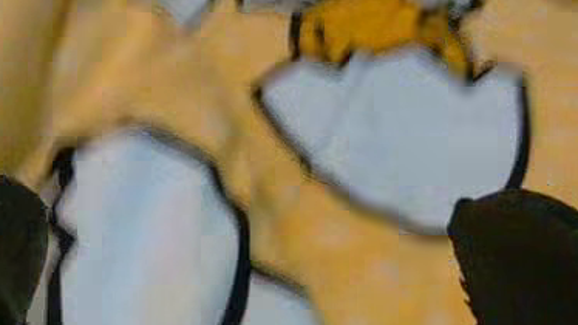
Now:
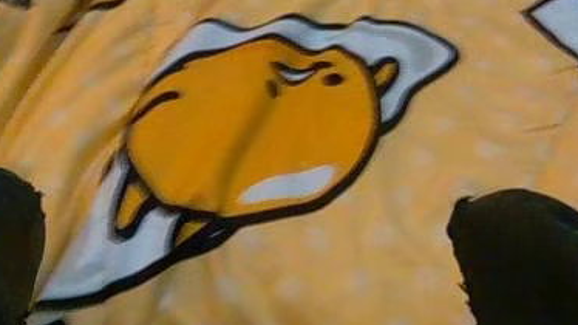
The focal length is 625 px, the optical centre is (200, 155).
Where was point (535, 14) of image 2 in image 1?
[265, 93]
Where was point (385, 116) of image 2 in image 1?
hidden
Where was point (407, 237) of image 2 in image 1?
out of view
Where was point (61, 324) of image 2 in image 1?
out of view
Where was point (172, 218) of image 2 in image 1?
out of view
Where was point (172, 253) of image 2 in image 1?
out of view
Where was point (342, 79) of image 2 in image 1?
out of view
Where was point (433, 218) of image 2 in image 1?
out of view
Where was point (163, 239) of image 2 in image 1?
out of view
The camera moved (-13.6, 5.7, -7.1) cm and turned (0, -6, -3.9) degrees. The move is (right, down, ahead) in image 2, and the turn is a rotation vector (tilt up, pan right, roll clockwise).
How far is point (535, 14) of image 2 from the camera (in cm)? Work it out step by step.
In image 1: (265, 93)
Lens distortion: small
Without the rotation = (265, 93) rotated by (0, 6, 3.9) degrees = (336, 99)
Shift in x = 336 − 535 = -199 px
Pixels from centre = 336 − 200 = 136 px
Depth = (focal length × move right − pixels from centre × move ahead) / shift = (625 × (-13.6) − 136 × (-7.1)) / (-199) = (-8500 − (-965.6)) / (-199) = -7534.4 / (-199) = 37.9 cm
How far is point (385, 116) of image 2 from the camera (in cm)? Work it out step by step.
In image 1: hidden, so can't triangulate
Depth ≈ 32.1 cm
